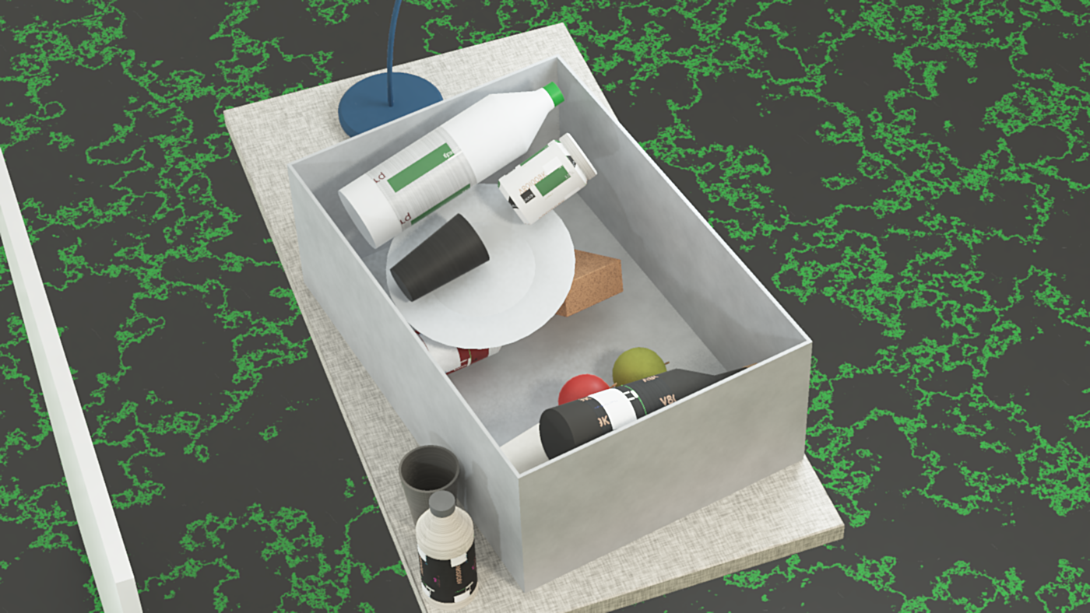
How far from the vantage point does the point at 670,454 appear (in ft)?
9.869

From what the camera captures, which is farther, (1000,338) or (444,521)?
(1000,338)

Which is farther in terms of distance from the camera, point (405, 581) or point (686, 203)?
point (405, 581)

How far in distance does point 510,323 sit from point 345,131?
525 mm

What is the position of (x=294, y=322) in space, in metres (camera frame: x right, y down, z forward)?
(-0.438, 0.028, 4.444)

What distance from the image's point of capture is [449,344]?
3.190 m

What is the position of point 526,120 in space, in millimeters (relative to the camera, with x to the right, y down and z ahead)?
(-23, -239, 3250)

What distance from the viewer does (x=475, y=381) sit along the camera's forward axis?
3.267 metres

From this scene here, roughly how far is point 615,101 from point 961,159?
2.153ft

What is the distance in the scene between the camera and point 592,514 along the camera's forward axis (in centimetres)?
300.6

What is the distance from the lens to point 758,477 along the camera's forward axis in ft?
10.307

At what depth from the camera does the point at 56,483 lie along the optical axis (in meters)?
4.214

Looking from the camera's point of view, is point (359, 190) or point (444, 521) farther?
point (359, 190)

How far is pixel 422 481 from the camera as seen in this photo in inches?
122.42

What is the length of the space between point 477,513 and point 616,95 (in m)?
1.861

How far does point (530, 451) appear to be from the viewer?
310.2 centimetres

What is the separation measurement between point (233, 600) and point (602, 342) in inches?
40.18
